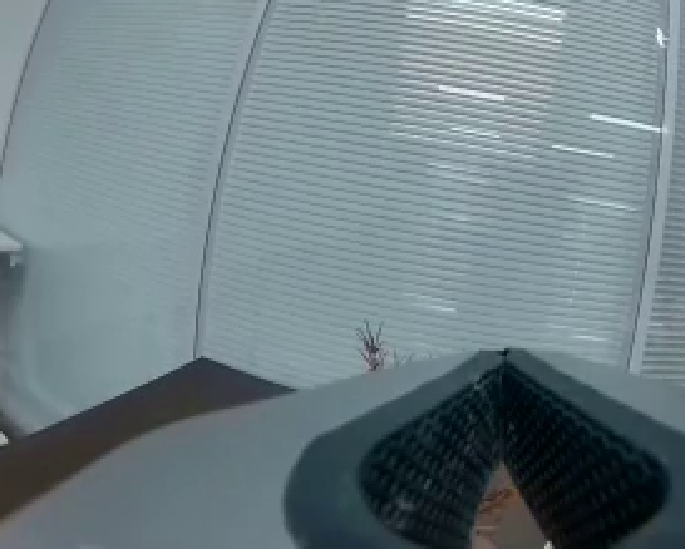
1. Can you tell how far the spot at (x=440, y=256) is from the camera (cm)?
87.9
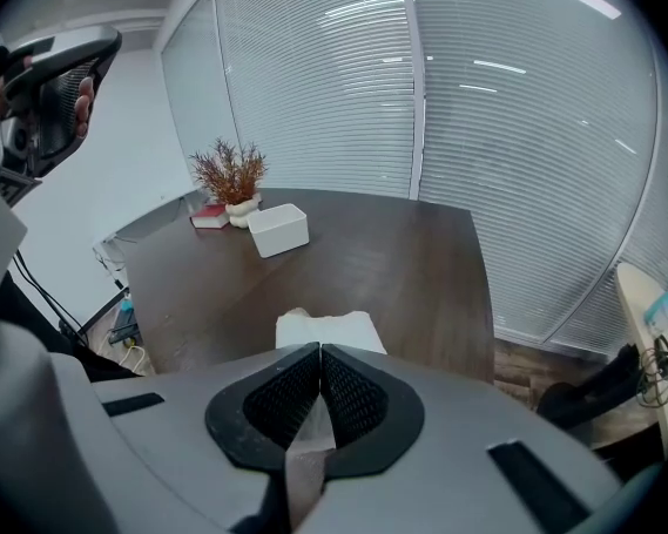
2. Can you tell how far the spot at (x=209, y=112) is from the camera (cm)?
88.5
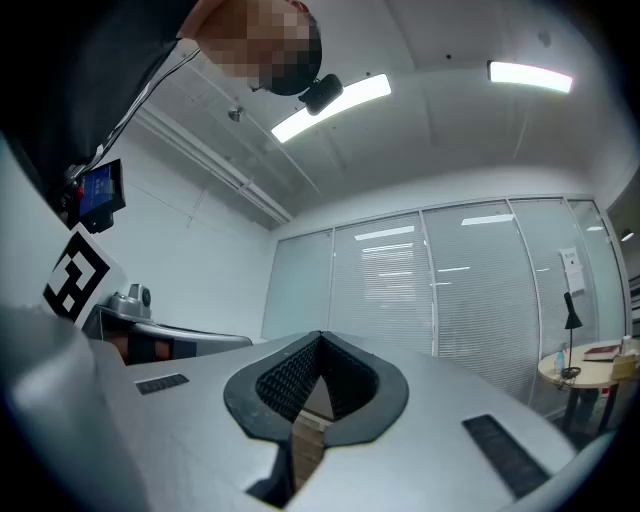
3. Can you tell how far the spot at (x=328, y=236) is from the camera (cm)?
214.9
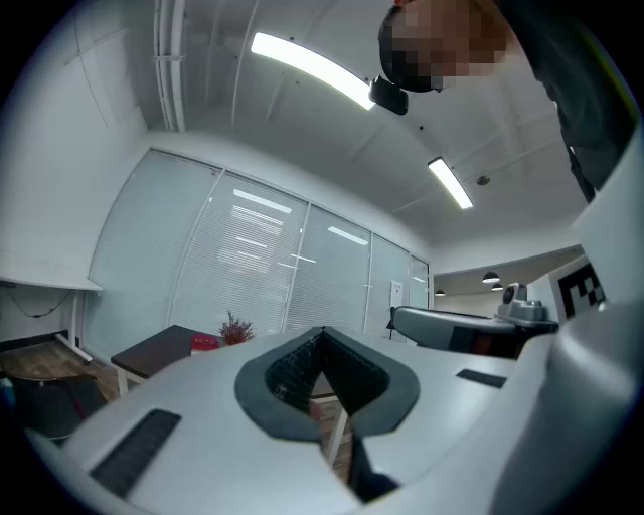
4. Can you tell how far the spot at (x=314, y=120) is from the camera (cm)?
200.4
